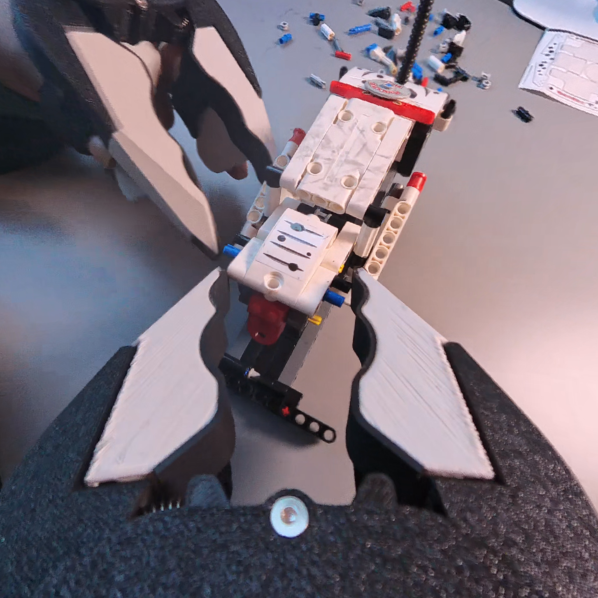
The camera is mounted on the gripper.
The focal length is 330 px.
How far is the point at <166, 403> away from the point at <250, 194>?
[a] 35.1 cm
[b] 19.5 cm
b
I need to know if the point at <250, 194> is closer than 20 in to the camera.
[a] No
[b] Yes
b
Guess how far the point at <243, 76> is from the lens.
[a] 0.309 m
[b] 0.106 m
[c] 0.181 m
c
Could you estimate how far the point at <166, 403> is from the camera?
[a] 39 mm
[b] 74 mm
b
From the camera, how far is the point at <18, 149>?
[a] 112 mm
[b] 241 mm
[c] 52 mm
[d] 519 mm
b
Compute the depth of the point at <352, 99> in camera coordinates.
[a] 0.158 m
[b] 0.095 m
a
